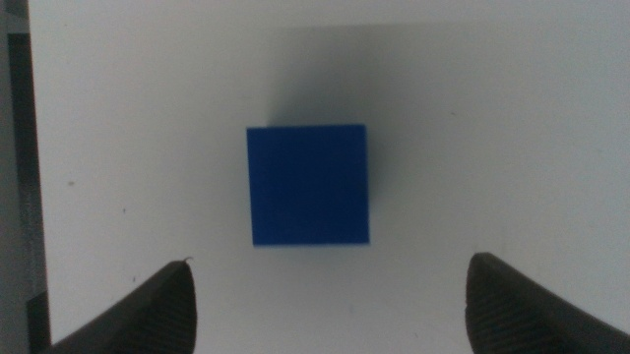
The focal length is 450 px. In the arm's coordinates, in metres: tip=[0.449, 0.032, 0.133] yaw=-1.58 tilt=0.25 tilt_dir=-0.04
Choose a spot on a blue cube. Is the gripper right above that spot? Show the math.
Blue cube: at (307, 185)
Spot straight below the gripper: (323, 233)
Gap right in the picture ≈ -0.006 m
Gap up in the picture ≈ 0.020 m
Picture right, in the arm's axes = (cos(yaw), sin(yaw)) = (cos(-1.58), sin(-1.58)) = (-0.009, -1.000)
Picture up, in the arm's axes = (-sin(yaw), cos(yaw)) = (1.000, -0.009)
Move = gap right × picture right + gap up × picture up = -0.006 × (-0.009, -1.000) + 0.020 × (1.000, -0.009) = (0.020, 0.006) m
Goal = tip + move = (0.449, 0.032) + (0.020, 0.006) = (0.469, 0.038) m
Length of the move = √(0.020² + 0.006²) = 0.021 m
Lined up (within 0.02 m)? 0.021 ≥ 0.02, so no
